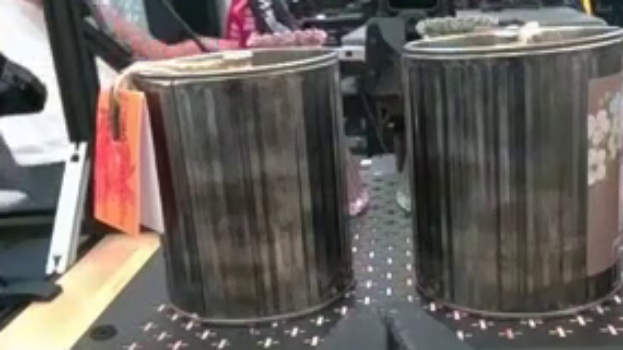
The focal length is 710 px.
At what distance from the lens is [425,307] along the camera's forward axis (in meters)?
0.255

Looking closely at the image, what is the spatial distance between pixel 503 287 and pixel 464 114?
6.0cm

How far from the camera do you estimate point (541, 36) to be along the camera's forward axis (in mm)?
225

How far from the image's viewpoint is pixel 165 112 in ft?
0.783

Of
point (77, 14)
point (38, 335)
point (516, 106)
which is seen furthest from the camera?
point (77, 14)

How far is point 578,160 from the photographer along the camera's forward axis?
22.2 cm

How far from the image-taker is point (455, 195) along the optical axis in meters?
0.237

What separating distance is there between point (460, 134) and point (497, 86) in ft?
0.065

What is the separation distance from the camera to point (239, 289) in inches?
9.81

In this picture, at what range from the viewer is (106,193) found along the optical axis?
25.5cm

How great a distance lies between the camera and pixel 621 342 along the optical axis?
0.713 feet

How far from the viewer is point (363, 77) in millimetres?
579

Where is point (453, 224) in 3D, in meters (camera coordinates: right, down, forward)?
(0.048, 0.017, 0.240)

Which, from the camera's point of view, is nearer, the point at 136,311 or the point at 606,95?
the point at 606,95

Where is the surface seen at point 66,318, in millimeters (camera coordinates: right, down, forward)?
(-208, 122, 597)

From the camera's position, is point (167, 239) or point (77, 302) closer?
point (167, 239)

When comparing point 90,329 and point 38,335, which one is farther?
point 38,335

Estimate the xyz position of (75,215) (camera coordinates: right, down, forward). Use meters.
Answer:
(-0.247, 0.043, 0.739)

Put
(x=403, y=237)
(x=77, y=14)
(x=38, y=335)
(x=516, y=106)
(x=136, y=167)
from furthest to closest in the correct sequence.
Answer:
(x=77, y=14) → (x=38, y=335) → (x=403, y=237) → (x=136, y=167) → (x=516, y=106)

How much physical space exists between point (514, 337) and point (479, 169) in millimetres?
56

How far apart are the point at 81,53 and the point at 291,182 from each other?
1.878ft

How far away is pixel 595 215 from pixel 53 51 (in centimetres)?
64.6
